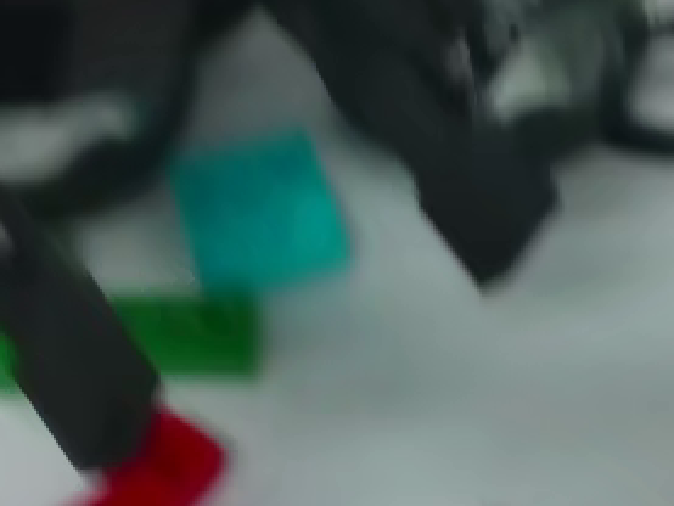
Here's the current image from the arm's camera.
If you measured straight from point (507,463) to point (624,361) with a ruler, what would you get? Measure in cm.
3.3 centimeters
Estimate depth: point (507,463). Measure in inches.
11.0 inches
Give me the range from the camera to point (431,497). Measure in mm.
277 millimeters
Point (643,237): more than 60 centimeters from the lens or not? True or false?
False
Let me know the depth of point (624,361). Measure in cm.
29.2 centimeters
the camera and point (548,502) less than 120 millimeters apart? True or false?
False
